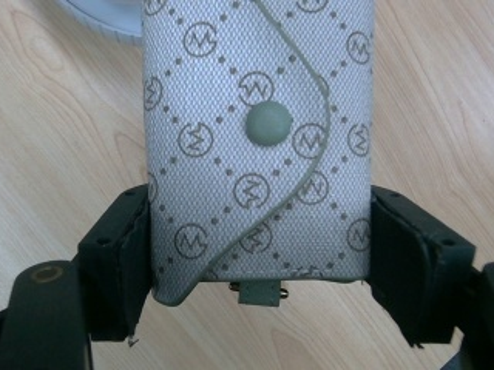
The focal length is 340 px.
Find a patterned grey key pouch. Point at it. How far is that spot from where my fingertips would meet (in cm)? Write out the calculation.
Where the fingertips would meet: at (254, 204), depth: about 11.2 cm
Patterned grey key pouch: at (258, 65), depth: about 7.7 cm
Ahead = object depth - fingertip depth = 7.7 - 11.2 = -3.5 cm
Right of the fingertips: about -0.2 cm
Down from the fingertips: about -3.4 cm
Straight-line distance = sqrt(ahead^2 + right^2 + down^2) = sqrt((-3.5)^2 + (-0.2)^2 + (-3.4)^2) = 4.9 cm
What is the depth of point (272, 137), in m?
0.078
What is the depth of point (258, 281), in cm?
8.5
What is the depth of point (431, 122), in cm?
25.9
